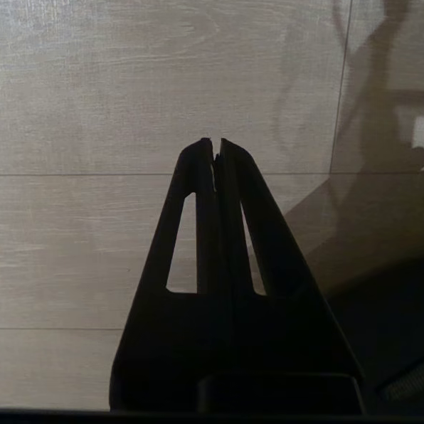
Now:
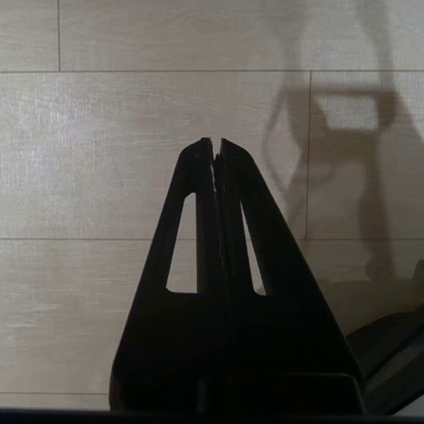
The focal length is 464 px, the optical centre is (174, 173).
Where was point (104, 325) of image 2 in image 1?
[96, 265]
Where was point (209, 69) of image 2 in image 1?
out of view
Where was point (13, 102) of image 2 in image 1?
out of view
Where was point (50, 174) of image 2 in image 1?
[18, 100]
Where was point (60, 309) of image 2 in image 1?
[46, 249]
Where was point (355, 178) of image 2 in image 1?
[398, 101]
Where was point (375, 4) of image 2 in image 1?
out of view
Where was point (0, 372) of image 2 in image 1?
out of view
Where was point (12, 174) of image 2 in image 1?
out of view
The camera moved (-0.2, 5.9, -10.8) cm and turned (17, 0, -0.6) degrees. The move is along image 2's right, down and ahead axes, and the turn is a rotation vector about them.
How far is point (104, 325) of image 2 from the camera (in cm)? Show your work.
In image 1: (96, 265)
Lens distortion: small
Corrected for the turn = (96, 265) rotated by (-17, 0, 0.6) degrees = (85, 421)
Parallax in y = 421 − 325 = 96 px
Pixels from centre = 421 − 173 = 248 px
Depth = (focal length × move down − pixels from centre × move ahead) ÷ parallax = (464 × 5.9 − 248 × (-10.8)) ÷ 96 = (2737.6 − (-2678.4)) ÷ 96 = 5416 ÷ 96 = 56.4 cm
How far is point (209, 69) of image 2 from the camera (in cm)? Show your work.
In image 1: out of view, so can't triangulate
Depth ≈ 53.2 cm
